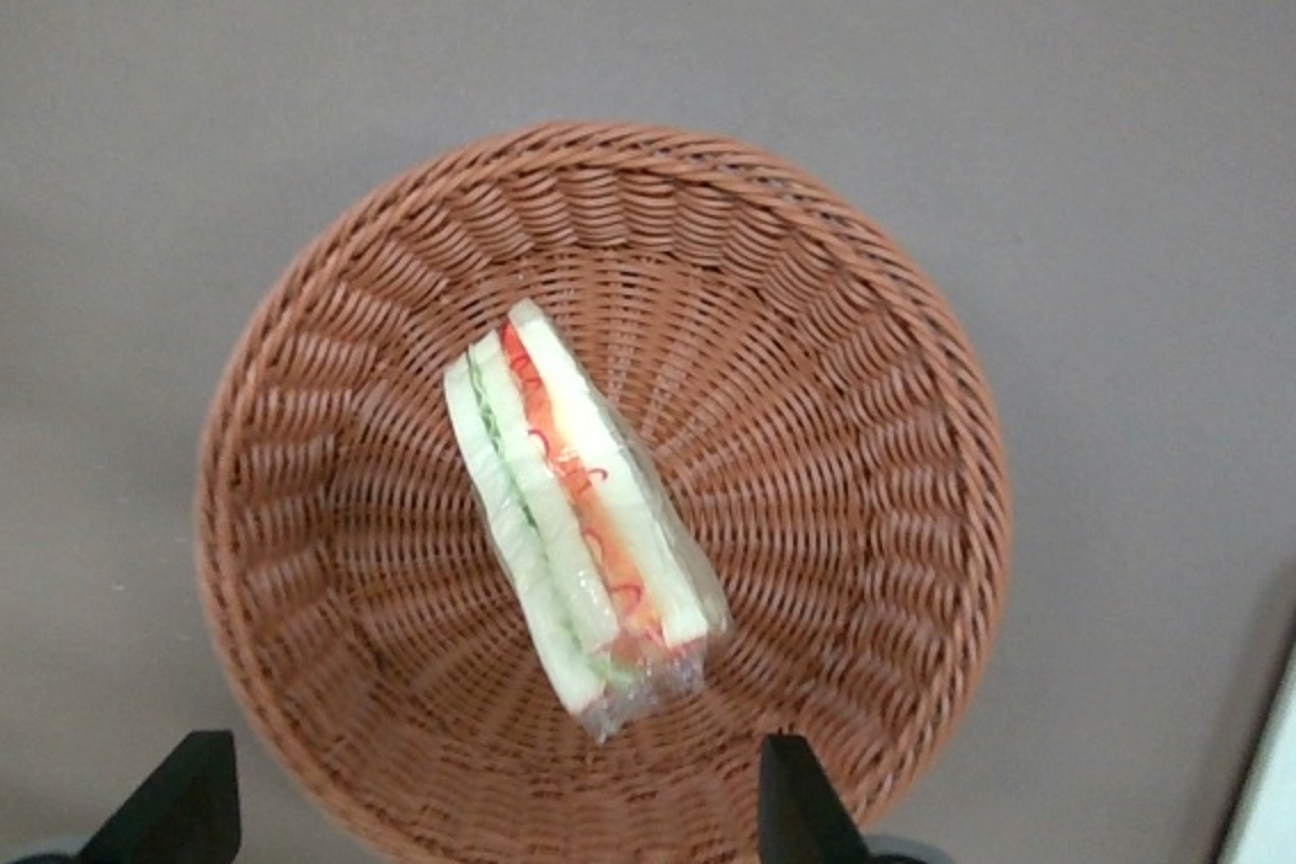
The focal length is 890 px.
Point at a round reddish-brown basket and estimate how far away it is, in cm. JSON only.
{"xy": [796, 378], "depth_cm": 35.0}
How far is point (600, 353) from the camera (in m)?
0.35
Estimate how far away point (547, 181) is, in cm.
31.2
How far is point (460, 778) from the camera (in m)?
0.36
